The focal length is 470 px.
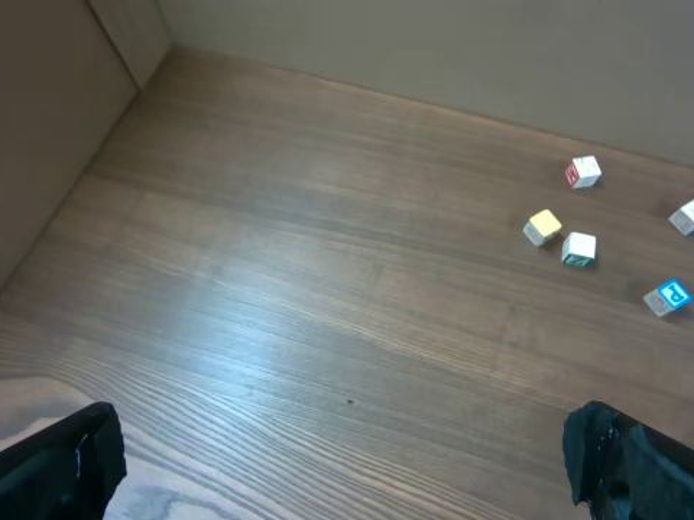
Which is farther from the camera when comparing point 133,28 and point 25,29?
point 133,28

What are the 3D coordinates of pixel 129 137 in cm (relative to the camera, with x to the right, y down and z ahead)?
(-33.6, -18.9, 72.7)

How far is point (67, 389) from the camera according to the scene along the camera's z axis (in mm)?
565

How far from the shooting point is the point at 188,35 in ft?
2.546

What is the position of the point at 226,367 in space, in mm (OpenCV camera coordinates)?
(-144, 129, 564)

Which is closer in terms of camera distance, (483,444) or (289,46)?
(483,444)

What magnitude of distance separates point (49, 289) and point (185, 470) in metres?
0.308

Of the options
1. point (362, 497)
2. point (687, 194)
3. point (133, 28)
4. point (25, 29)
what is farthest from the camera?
point (133, 28)

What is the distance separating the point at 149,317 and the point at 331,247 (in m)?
0.249

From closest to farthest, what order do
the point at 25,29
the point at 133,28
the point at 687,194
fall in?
the point at 25,29 < the point at 687,194 < the point at 133,28

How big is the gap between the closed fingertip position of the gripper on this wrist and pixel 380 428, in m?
0.459

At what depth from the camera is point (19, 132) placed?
1.887 feet

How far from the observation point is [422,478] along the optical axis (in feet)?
1.646

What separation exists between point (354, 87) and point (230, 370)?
1.540 ft

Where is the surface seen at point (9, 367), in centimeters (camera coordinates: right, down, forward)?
(-41.8, 13.4, 58.0)

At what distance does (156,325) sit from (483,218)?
1.465ft

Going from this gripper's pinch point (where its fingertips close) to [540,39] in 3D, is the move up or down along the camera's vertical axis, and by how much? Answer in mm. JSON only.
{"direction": "up", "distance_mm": 298}

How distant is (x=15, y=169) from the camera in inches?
23.05

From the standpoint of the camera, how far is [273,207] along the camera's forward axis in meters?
0.657

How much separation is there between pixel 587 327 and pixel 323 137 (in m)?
0.444

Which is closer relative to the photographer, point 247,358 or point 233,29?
point 247,358

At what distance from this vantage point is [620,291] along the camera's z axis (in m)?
0.575

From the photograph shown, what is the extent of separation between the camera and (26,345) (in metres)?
0.591

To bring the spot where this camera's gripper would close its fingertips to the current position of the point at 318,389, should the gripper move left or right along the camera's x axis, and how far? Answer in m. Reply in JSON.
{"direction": "left", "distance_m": 0.033}

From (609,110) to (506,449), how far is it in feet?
1.488

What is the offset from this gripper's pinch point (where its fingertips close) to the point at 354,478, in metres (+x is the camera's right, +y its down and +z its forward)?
(0.009, 0.203, 0.410)

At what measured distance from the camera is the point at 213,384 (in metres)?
0.556
